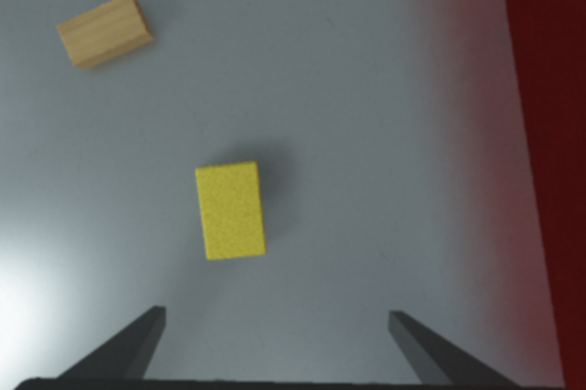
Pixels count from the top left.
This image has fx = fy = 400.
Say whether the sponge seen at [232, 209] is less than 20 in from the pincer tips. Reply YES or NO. YES
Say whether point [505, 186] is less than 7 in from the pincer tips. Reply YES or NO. NO
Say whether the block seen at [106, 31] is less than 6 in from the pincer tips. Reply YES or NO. NO
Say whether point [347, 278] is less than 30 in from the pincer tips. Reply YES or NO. YES
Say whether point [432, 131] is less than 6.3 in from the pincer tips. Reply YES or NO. NO
